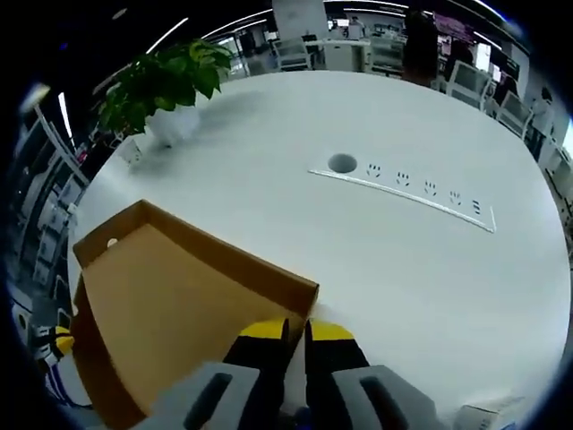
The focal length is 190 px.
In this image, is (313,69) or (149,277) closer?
(149,277)

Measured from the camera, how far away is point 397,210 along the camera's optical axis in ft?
0.66

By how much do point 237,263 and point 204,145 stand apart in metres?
0.34

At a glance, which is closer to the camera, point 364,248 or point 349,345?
point 349,345

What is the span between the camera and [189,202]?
10.67 inches

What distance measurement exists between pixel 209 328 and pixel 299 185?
7.78 inches

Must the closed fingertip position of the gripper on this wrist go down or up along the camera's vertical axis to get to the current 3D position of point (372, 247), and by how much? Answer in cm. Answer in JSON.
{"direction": "up", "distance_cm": 3.7}

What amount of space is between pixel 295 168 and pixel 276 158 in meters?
0.04

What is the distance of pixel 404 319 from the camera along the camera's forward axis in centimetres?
14.3

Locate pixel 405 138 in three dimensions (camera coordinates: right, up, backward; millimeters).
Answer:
(196, 163, -267)

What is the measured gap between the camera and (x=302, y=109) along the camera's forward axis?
14.39 inches

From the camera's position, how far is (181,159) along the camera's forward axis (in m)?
0.36

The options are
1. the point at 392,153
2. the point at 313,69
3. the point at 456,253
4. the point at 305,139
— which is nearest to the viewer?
the point at 456,253

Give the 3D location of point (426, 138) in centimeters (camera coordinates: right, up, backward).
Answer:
(24.7, 17.2, -26.2)

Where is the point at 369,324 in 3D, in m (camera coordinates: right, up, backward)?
(0.068, -0.087, -0.148)

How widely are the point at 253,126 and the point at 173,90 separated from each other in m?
0.21

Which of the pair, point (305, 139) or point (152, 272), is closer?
point (152, 272)

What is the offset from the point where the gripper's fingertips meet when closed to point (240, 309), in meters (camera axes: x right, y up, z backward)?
(-0.061, -0.017, -0.029)

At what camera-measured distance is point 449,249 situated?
0.16 meters

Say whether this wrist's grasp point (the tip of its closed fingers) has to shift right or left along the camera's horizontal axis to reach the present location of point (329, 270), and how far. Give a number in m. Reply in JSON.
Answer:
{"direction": "right", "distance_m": 0.023}

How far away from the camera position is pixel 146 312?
15.0 cm

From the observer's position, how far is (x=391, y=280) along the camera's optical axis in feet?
0.54

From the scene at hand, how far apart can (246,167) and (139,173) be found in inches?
15.77

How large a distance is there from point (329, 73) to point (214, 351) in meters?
0.84

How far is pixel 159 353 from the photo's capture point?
12.0cm

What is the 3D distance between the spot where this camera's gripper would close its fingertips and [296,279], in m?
0.02

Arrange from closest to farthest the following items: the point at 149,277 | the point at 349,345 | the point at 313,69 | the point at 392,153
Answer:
1. the point at 349,345
2. the point at 149,277
3. the point at 392,153
4. the point at 313,69
